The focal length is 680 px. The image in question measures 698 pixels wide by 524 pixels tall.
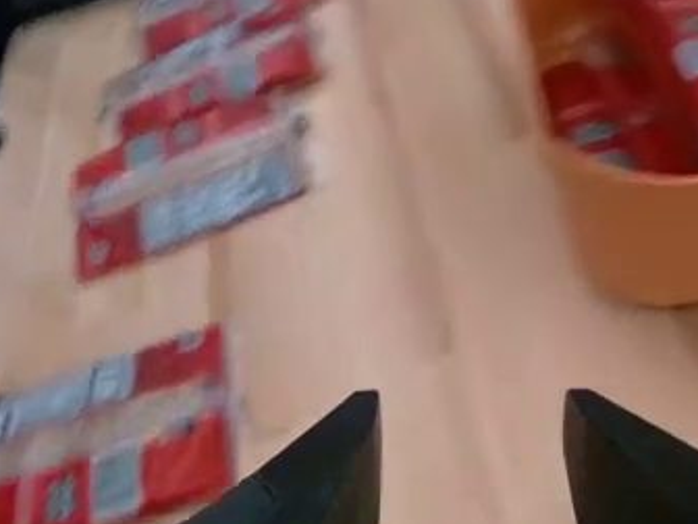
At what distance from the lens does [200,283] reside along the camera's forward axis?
1.396 ft

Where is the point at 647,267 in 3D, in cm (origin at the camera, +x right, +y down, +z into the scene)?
(13.3, 0.2, 28.7)

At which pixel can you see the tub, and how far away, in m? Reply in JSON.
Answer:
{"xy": [672, 240], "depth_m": 0.265}

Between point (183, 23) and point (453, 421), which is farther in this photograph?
point (183, 23)

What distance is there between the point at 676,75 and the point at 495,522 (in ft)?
0.766

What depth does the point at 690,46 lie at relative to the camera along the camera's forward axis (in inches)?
12.64

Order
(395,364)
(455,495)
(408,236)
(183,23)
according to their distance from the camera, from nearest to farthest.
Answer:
(455,495) < (395,364) < (408,236) < (183,23)

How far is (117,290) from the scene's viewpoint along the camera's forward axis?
1.454ft

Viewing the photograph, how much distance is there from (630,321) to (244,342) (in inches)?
8.34

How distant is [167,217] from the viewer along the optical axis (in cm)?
46.1

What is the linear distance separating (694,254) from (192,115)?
14.38 inches

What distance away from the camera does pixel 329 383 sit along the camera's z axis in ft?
1.175

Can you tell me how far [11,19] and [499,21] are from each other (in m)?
0.471

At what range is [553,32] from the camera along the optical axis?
1.494ft

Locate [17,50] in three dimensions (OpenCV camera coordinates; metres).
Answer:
(-0.302, -0.193, 0.659)

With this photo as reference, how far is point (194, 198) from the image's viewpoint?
1.526 feet

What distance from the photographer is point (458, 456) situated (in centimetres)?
31.4

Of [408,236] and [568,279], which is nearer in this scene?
[568,279]
